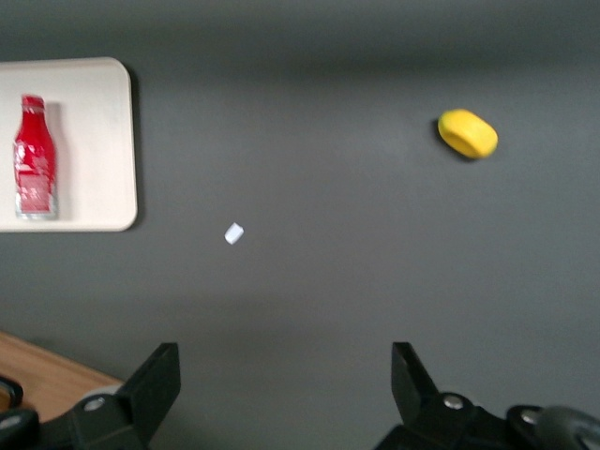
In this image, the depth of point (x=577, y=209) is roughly 52.8 centimetres.
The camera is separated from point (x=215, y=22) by 55.5 centimetres.
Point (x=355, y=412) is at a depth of 57.3 centimetres.
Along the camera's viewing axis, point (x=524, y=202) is 53.4 centimetres out.
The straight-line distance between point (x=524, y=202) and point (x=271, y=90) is 41.7 centimetres.
